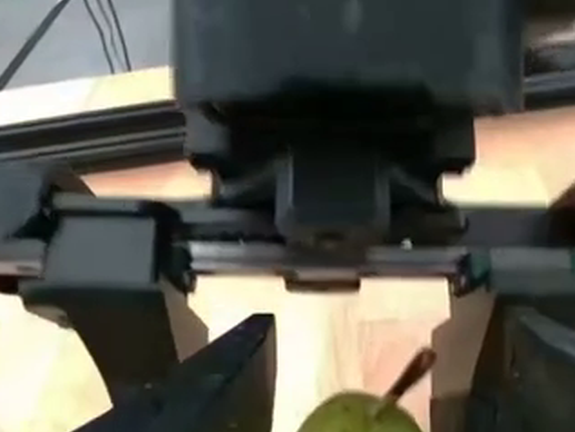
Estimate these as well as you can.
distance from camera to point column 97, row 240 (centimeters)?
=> 12.3 cm.
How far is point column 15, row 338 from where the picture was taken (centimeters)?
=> 38.7 cm.
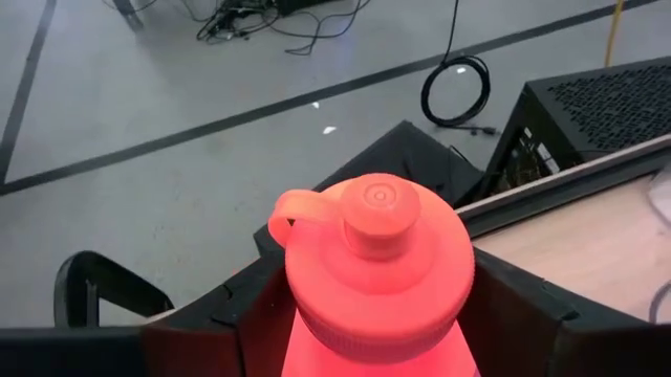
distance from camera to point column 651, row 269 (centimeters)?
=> 24.8 cm.
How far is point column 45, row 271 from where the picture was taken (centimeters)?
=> 126.2 cm.
